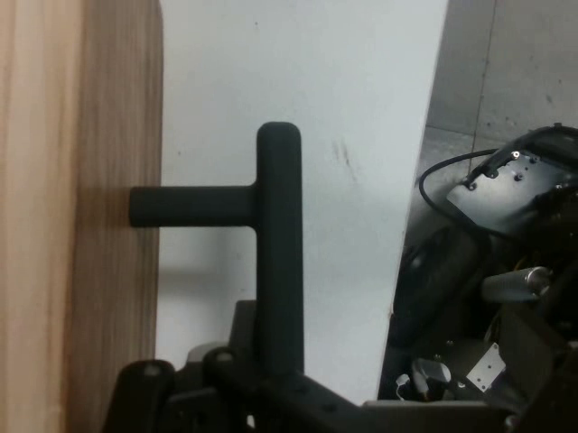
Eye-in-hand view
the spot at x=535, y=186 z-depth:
715 millimeters.
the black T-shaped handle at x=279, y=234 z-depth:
143 millimeters.
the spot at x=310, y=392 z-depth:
107 millimeters.
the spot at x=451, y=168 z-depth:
838 millimeters.
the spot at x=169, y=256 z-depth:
243 millimeters.
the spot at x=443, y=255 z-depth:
693 millimeters.
